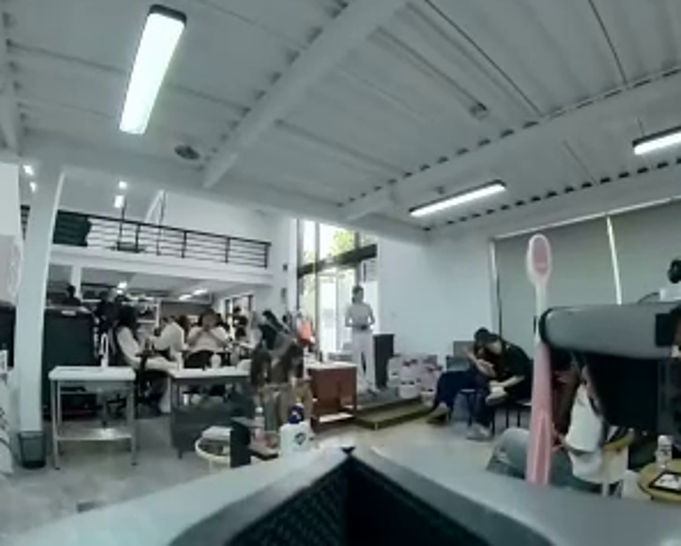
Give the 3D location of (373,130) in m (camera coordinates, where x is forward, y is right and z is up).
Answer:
(2.978, 0.298, 1.277)

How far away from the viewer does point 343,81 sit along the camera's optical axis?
7.648 ft

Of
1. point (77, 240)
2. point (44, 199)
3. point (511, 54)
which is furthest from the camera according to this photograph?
point (77, 240)

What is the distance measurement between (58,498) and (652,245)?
20.860 ft

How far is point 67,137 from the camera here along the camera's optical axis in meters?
2.684

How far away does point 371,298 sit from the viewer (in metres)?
5.421

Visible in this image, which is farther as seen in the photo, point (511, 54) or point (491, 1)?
point (511, 54)

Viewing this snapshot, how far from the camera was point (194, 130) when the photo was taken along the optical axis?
9.319ft

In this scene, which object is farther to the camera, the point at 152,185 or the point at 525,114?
the point at 152,185

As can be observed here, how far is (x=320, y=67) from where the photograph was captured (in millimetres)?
1935

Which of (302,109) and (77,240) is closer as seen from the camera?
(302,109)

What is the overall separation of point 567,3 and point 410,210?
281.3cm

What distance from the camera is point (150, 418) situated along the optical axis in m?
3.093

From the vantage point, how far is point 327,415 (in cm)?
408.6

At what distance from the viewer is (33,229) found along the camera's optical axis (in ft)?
8.191

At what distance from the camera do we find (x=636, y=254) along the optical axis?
3667mm

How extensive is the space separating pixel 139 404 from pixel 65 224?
5382 millimetres

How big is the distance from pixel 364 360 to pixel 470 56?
165.88 inches

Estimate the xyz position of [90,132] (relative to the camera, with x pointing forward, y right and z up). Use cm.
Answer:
(266.1, -227.6, 130.7)

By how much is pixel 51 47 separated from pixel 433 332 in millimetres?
5572

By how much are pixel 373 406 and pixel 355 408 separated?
1.046 ft

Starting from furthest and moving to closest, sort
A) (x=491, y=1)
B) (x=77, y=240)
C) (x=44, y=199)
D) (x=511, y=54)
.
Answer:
(x=77, y=240)
(x=44, y=199)
(x=511, y=54)
(x=491, y=1)

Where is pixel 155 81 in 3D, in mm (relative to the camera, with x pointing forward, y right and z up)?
(1761, -1082, 1134)
